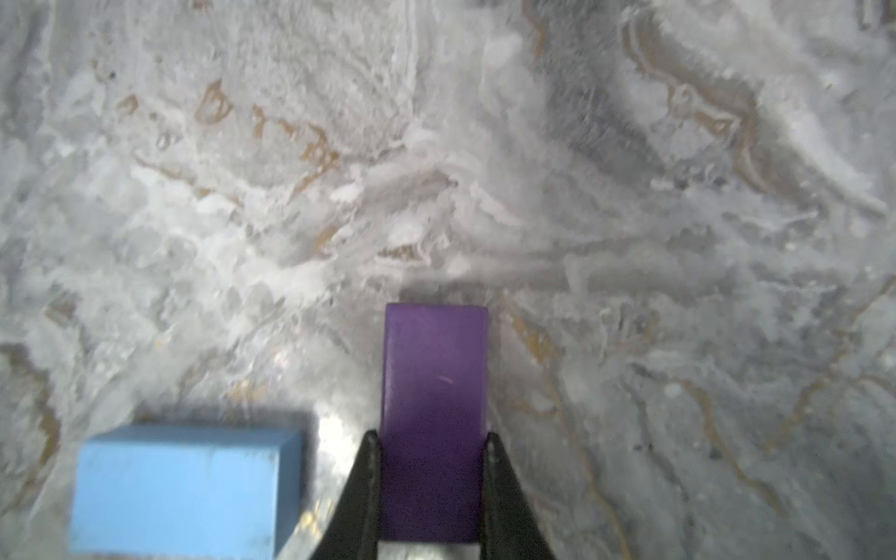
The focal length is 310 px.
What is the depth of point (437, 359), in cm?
8.9
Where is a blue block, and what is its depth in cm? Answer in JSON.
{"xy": [178, 491], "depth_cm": 8.8}
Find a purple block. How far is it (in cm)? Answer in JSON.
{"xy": [437, 337], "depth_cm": 9.0}
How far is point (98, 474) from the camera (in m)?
0.089
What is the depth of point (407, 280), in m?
0.105
